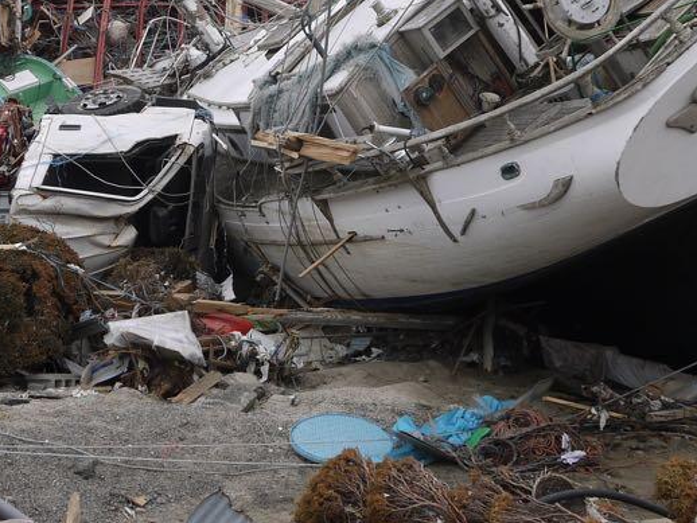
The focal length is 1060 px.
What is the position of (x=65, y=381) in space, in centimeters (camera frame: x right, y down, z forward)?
(-214, 89, 801)

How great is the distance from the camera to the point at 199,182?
10.7m

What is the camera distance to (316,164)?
25.9 ft

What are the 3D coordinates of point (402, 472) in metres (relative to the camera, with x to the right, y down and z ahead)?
(0.25, 0.97, 5.07)

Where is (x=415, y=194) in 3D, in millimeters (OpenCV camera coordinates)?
(475, -496, 7682)

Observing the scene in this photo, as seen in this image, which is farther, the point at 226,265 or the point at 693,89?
the point at 226,265

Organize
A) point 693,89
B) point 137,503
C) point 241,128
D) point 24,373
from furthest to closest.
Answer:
point 241,128 → point 24,373 → point 693,89 → point 137,503

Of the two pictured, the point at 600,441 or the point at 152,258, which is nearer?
the point at 600,441

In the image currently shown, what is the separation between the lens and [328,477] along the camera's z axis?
5024 millimetres

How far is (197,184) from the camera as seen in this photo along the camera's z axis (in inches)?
423

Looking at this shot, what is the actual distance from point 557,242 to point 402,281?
4.79ft

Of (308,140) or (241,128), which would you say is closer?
(308,140)

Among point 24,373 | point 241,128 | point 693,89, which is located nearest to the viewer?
point 693,89

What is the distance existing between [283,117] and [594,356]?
10.3 feet

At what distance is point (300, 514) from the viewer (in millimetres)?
5017

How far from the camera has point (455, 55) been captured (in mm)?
8579

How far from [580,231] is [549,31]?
5.36ft

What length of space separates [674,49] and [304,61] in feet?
11.9

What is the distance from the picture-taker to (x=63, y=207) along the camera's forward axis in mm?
9925

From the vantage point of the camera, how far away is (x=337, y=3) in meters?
10.2

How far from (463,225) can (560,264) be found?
2.54ft

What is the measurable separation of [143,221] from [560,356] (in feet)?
14.6

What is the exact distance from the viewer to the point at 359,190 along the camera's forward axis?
802 centimetres
